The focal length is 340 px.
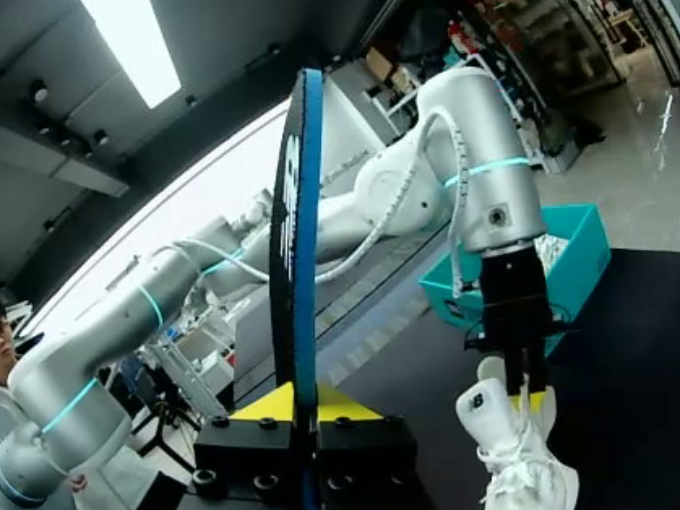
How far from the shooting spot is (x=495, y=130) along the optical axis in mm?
291

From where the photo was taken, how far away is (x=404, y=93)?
4534 millimetres

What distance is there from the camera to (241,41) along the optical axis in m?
3.725

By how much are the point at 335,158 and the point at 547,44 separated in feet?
13.042

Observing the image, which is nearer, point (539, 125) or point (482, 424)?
point (482, 424)

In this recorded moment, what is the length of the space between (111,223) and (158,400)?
3.440 m

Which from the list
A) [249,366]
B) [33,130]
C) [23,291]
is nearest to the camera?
[249,366]

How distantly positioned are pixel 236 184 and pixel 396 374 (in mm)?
4468

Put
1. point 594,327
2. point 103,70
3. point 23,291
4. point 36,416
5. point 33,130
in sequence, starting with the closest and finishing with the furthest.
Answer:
point 36,416 < point 594,327 < point 33,130 < point 103,70 < point 23,291

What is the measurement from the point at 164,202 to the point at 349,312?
4122 millimetres

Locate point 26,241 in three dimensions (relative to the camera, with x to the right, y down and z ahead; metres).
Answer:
(-4.634, -0.225, 3.479)

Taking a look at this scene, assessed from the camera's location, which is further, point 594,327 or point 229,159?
point 229,159

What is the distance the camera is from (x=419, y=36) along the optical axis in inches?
114.16

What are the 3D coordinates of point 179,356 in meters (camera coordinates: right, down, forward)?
(-1.035, 0.665, 1.975)

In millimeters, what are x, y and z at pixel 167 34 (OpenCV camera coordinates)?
(-1674, -2248, 2594)

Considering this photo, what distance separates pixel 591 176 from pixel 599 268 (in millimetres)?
2523

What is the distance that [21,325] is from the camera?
3.324 m

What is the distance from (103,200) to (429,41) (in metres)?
4.839

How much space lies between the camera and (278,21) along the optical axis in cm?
382.3

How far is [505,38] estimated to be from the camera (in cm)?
248.3

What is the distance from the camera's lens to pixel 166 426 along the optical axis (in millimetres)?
3716

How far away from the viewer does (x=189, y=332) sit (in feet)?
14.100
